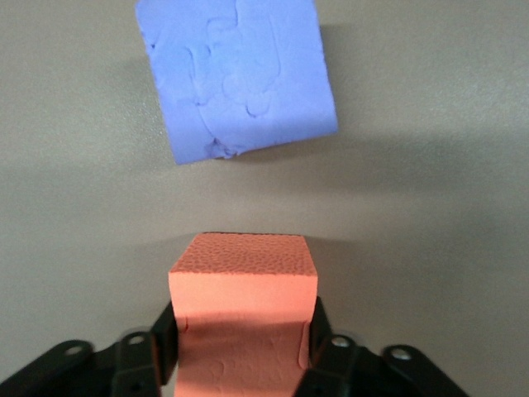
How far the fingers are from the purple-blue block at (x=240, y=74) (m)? 0.119m
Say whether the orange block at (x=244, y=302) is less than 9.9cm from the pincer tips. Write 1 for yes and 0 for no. 1
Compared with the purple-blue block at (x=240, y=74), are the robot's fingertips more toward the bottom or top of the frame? bottom
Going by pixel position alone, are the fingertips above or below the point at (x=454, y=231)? below
